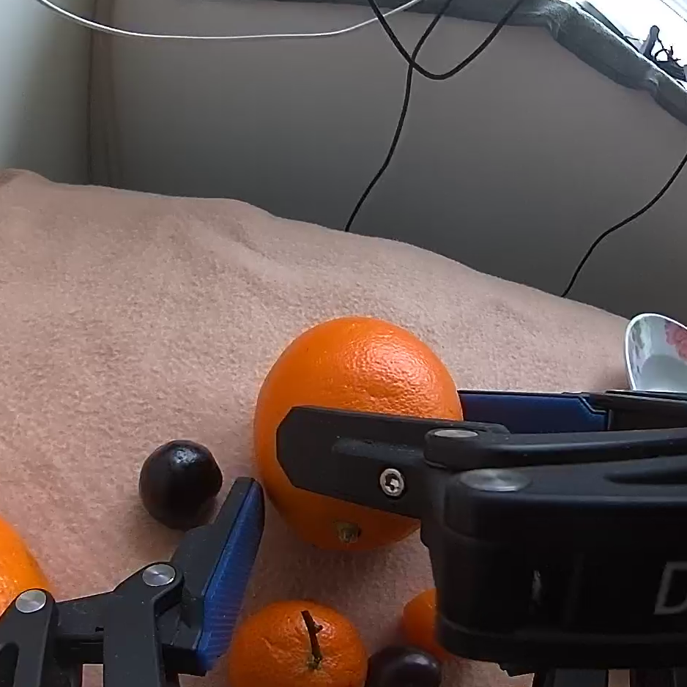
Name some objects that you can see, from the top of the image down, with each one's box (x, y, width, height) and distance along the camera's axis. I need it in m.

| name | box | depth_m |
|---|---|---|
| large orange | [254, 317, 208, 233] | 0.117 |
| dark purple round fruit | [138, 440, 85, 89] | 0.120 |

